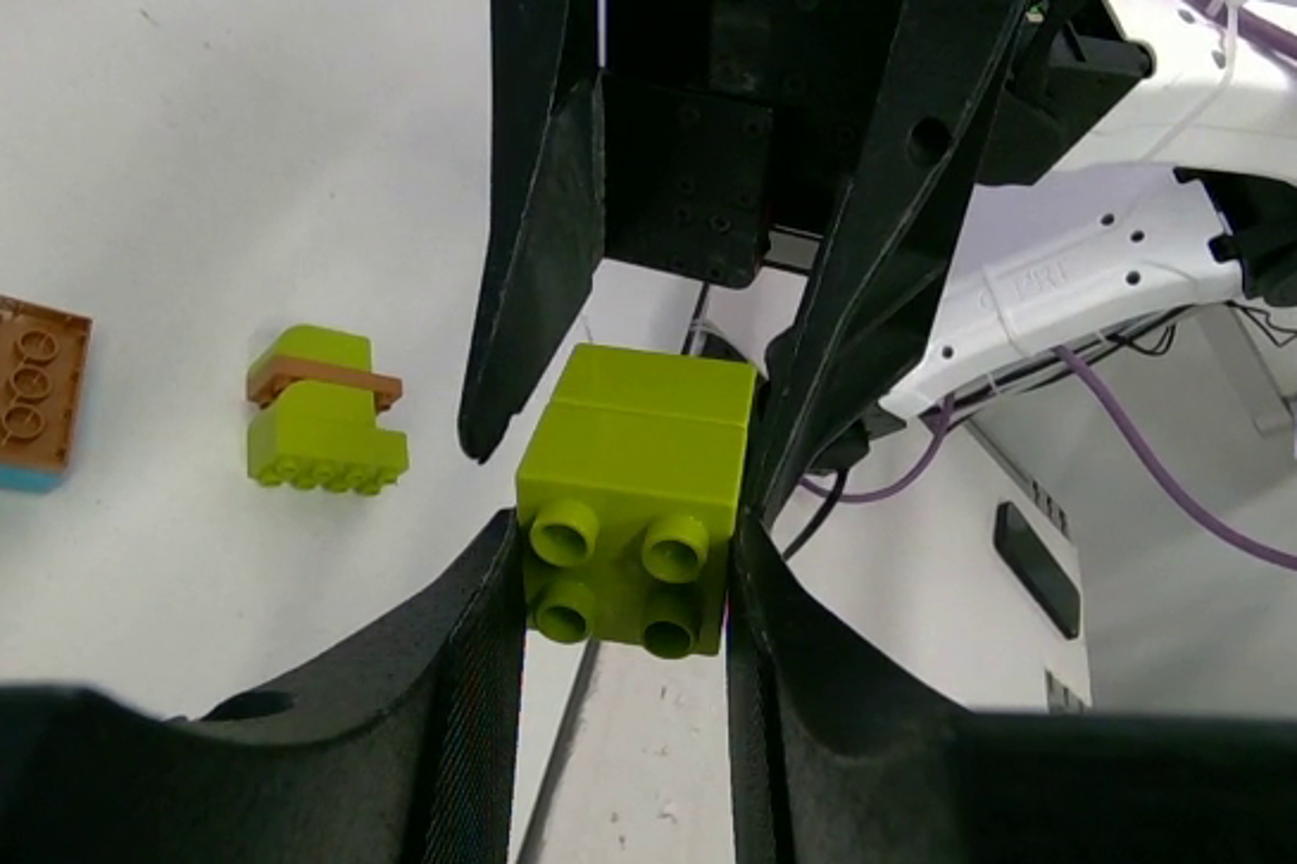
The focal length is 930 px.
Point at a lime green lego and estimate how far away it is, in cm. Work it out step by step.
Pixel: (631, 489)
Edges: (517, 484), (737, 515)
Size in the image = √((737 − 517)² + (515 − 484)²) = 222 px
Actual size ≈ 3.1 cm
Depth = focal length × actual size / size in the image = 930 × 3.1 / 222 = 13.0 cm
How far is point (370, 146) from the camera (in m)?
0.548
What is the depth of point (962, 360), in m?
0.529
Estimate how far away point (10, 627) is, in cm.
33.0
